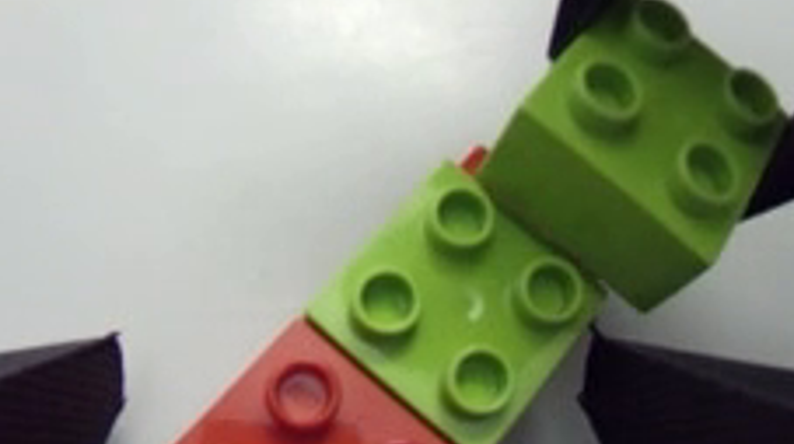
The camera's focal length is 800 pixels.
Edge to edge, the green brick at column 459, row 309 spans 0.029 m.
